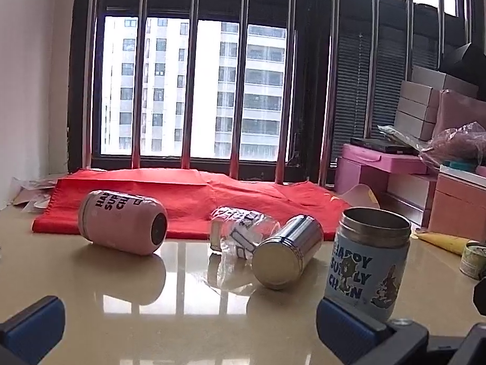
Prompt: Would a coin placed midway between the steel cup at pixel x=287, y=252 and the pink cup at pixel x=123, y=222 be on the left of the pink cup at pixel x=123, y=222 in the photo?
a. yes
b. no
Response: b

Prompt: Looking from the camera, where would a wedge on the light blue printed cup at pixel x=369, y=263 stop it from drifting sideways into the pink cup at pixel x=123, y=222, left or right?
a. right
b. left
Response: b

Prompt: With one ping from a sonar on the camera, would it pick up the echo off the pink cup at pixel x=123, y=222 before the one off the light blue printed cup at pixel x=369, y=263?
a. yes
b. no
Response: b

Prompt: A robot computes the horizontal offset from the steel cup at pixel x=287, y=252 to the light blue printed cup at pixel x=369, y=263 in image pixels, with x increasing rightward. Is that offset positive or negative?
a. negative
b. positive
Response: b

